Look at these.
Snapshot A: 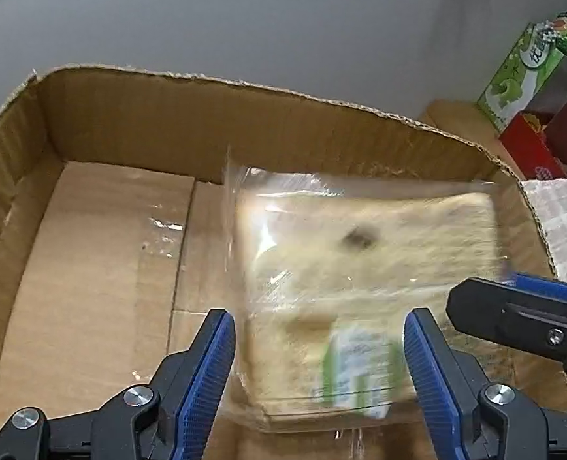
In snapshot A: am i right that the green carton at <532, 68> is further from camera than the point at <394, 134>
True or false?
True
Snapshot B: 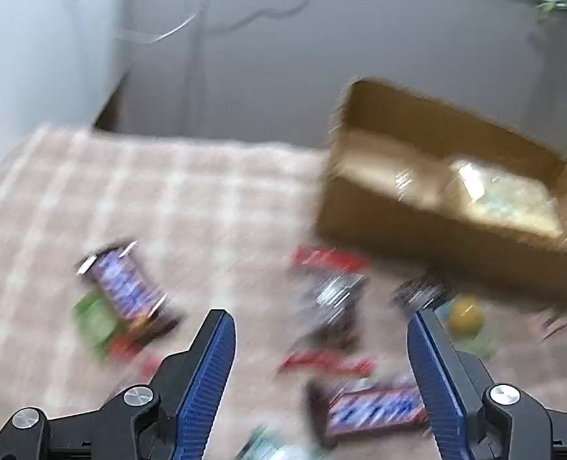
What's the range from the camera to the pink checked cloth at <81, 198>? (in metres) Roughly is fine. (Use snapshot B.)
0.29 m
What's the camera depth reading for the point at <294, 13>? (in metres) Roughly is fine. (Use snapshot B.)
0.64 m
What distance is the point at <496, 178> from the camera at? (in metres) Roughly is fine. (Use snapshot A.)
0.21 m
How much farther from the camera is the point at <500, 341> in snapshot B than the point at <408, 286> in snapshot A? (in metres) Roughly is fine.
0.13 m
